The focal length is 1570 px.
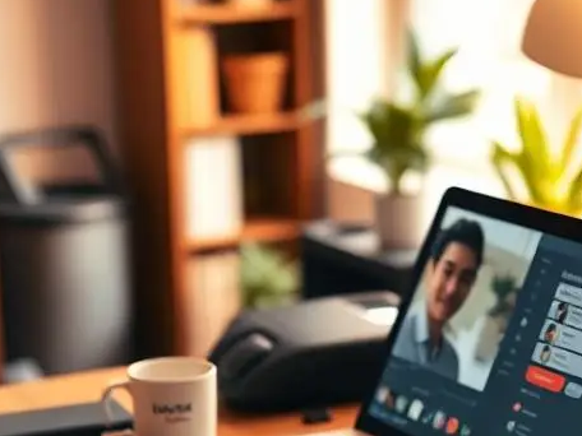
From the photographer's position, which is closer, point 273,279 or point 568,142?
point 568,142

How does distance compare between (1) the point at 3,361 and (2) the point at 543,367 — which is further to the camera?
(1) the point at 3,361

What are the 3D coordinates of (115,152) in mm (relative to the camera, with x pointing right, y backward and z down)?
(-444, -3988, -167)

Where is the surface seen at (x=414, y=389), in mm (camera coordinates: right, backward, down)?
(126, -1607, 175)

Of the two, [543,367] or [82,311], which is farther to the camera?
[82,311]

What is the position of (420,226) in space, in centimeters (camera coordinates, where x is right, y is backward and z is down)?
(25, -307, 2)

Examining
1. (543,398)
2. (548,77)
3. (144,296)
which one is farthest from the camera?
(144,296)

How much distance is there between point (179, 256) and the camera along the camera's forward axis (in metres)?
3.69

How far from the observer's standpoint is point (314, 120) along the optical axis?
3.84 metres

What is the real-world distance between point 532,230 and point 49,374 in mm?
2297

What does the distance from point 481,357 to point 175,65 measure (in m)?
2.17

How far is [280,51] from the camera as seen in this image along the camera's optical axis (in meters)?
3.86

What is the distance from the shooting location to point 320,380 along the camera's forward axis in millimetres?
1813

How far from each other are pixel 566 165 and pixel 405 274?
2.36 ft

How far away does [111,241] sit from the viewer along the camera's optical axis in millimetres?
3642

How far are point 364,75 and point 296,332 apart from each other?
2.01m

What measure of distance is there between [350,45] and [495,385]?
2332 millimetres

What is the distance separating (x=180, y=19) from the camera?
359 centimetres

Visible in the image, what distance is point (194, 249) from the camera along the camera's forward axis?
3758 mm

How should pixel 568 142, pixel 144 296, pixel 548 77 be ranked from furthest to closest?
pixel 144 296
pixel 548 77
pixel 568 142

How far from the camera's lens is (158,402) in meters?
1.59

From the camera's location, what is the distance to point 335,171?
3802 mm

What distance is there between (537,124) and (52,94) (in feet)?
6.35
